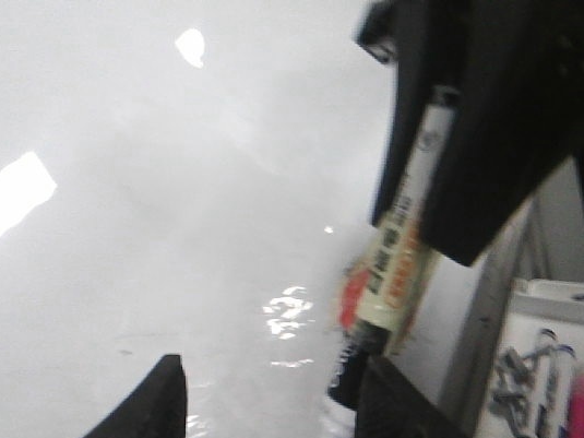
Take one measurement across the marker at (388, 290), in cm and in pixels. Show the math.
True size ≈ 1.6 cm
Endpoints: (365, 281), (416, 301)
Size in the image = √((416 − 365)² + (301 − 281)²) = 55 px
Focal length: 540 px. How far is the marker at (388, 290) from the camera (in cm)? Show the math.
Distance = focal length × true size ÷ size in the image = 540 × 1.6 ÷ 55 = 15.7 cm
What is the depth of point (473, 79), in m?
0.149
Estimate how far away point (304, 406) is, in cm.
23.3
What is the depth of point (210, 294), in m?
0.243
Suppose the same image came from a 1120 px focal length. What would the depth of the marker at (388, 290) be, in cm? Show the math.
Distance = focal length × true size ÷ size in the image = 1120 × 1.6 ÷ 55 = 32.6 cm
